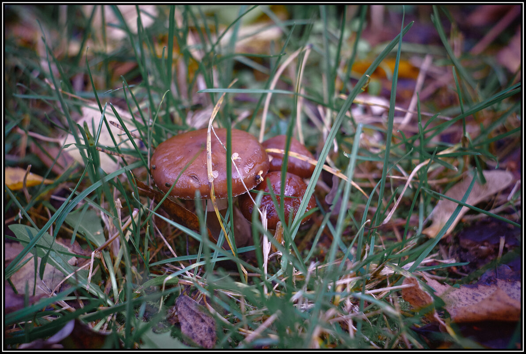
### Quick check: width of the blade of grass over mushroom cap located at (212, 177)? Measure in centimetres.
0.3cm

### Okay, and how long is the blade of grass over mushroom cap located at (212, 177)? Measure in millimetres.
101mm

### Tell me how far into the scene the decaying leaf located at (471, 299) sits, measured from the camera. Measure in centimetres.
16.9cm

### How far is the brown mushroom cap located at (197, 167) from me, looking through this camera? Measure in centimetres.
18.4cm

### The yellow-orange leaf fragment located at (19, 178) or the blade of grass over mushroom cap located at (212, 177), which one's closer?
the blade of grass over mushroom cap

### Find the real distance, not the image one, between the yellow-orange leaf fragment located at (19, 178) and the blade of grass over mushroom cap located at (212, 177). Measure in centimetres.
14.7cm

